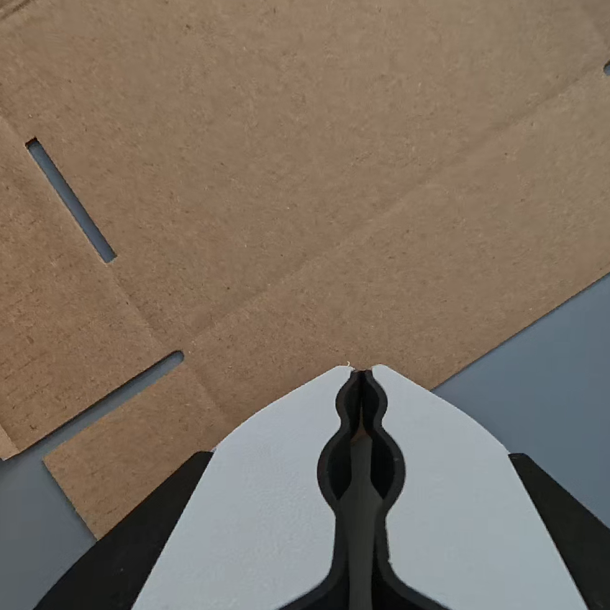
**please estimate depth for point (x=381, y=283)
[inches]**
Its depth is about 5.9 in.

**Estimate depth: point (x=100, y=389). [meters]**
The camera is 0.151 m from point (x=100, y=389).

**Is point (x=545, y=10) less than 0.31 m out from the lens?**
Yep.

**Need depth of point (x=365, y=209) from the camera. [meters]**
That's 0.153 m.

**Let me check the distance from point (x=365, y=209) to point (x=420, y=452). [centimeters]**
The distance is about 8.3 cm.

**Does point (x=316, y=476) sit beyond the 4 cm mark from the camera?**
Yep.

